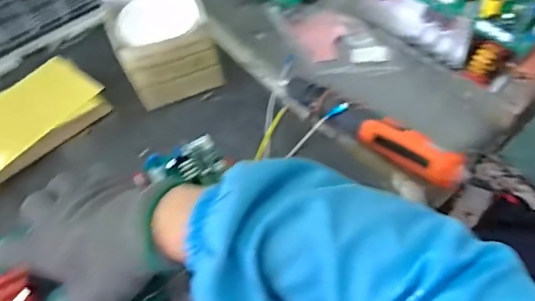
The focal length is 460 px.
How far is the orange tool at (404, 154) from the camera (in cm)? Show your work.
Edges: (358, 125), (463, 177)
Real size across the line of sight ~ 12.8 cm
Size in the image = sqrt((463 - 358)**2 + (177 - 125)**2) = 117 px
Depth = focal length * real size / size in the image = 460 * 12.8 / 117 = 50.3 cm
